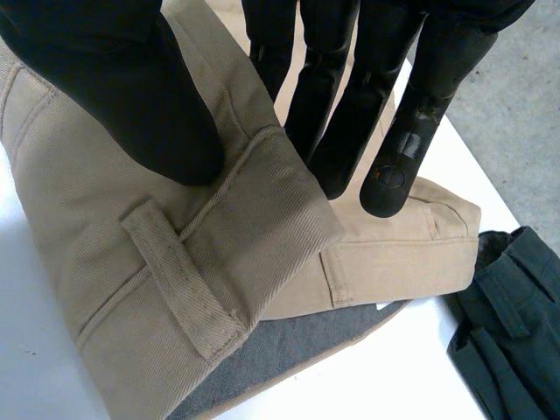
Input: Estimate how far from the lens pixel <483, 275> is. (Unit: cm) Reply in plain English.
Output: Pixel <483, 275> sits 28 cm from the camera.
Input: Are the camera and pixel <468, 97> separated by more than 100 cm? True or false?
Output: false
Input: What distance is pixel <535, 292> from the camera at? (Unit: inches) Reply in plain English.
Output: Pixel <535, 292> sits 11 in from the camera.
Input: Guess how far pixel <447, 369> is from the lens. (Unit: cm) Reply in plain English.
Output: The distance between the lens and pixel <447, 369> is 27 cm.
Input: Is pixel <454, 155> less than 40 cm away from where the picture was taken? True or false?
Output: false
